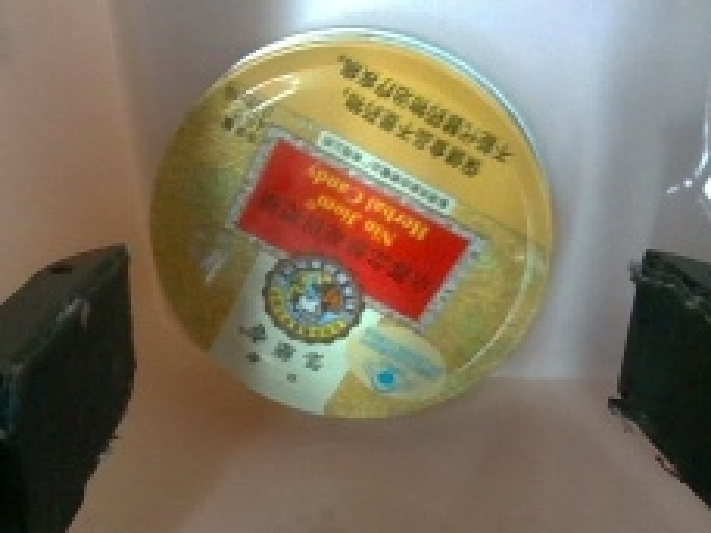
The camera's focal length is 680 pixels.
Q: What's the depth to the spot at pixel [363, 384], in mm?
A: About 134 millimeters.
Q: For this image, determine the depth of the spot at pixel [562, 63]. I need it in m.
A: About 0.118 meters.
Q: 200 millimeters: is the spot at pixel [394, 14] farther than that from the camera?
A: No.
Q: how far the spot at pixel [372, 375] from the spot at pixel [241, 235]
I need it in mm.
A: About 37 millimeters.
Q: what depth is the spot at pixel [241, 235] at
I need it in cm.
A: About 12.5 centimeters.
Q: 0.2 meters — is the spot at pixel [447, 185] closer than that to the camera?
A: Yes.
